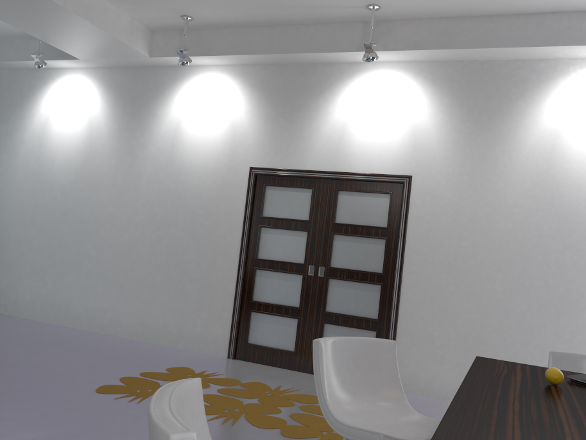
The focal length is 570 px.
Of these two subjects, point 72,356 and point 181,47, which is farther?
point 181,47

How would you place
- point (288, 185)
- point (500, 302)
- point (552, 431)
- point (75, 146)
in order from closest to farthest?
1. point (552, 431)
2. point (500, 302)
3. point (288, 185)
4. point (75, 146)

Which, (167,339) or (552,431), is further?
(167,339)

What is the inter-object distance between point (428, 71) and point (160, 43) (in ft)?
9.82

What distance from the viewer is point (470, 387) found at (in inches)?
81.7

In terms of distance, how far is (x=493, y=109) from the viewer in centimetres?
529

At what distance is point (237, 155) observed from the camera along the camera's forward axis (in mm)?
6251

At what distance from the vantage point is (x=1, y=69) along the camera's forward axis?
770 cm

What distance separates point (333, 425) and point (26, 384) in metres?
2.79

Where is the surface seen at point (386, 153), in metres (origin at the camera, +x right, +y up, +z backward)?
(0.92, 0.66, -5.64)

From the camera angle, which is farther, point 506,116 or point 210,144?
point 210,144

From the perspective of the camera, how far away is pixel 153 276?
21.4ft

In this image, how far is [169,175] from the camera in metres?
6.56

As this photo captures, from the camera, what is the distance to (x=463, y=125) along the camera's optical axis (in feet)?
17.7

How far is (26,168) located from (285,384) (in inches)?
180

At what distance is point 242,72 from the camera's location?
6.33m

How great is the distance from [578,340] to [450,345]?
1.07 m

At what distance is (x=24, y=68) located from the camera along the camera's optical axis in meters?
7.51

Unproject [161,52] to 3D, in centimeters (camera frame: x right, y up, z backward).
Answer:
(-148, 188, -639)

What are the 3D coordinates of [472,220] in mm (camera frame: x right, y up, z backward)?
(1663, 0, -5275)

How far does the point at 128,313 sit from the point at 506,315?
4106mm

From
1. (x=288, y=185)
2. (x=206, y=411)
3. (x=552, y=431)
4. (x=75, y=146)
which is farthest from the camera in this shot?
(x=75, y=146)

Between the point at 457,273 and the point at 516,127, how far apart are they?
145cm
